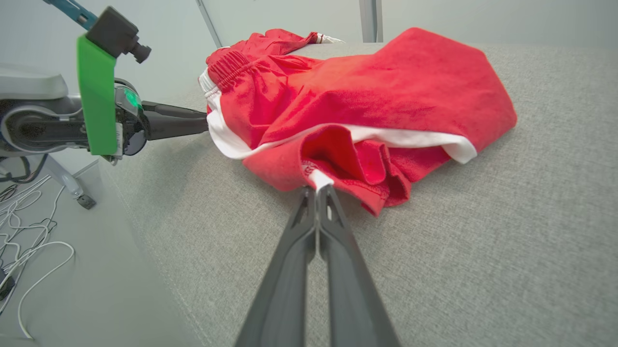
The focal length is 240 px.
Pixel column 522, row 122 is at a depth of 6.5 inches.
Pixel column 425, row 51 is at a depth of 5.6 inches.
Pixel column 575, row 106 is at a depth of 6.5 inches.
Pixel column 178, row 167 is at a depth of 10.7 inches.
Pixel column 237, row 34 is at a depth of 43.7 inches.
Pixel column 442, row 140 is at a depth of 5.0 inches.
